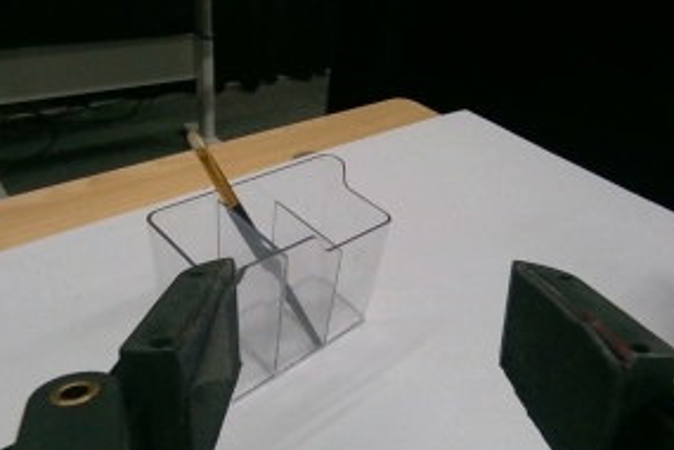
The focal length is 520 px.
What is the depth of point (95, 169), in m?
1.706
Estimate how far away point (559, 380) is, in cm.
8.1
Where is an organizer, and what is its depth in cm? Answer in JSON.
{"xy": [306, 256], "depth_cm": 26.2}
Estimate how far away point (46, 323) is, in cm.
32.4
